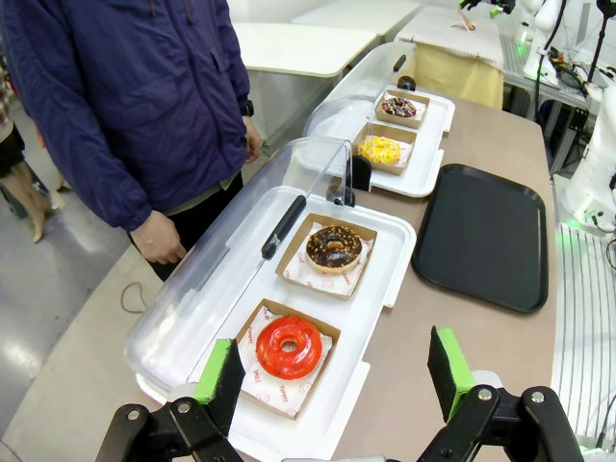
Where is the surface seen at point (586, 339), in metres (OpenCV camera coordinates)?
(0.606, 0.224, 0.562)

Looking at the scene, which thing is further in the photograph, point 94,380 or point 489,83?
point 489,83

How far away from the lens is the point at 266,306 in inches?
20.40

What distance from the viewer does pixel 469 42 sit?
149.3 centimetres

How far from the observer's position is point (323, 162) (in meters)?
0.668

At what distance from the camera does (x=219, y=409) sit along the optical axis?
10.6 cm

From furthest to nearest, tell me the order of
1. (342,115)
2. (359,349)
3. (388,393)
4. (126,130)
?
(342,115) → (126,130) → (359,349) → (388,393)

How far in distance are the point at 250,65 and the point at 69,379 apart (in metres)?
1.601

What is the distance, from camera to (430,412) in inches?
16.54

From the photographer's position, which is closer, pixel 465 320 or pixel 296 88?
pixel 465 320

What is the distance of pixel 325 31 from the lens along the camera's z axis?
145.5 cm

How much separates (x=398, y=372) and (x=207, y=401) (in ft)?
1.390

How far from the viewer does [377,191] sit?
27.76 inches

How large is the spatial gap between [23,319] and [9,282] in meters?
0.401

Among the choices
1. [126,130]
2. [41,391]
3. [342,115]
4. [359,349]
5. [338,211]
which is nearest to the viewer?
[359,349]

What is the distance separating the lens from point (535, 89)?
140.4 centimetres

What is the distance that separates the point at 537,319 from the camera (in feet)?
1.628

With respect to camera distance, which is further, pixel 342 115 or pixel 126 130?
pixel 342 115

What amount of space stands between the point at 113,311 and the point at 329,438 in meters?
1.530

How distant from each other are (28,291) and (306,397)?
207.2cm

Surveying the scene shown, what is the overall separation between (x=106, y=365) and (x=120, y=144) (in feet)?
4.051

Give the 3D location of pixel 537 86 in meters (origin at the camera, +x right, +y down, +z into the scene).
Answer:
(1.159, -0.758, 1.378)

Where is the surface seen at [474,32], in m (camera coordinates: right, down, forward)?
(0.977, -1.195, 1.635)
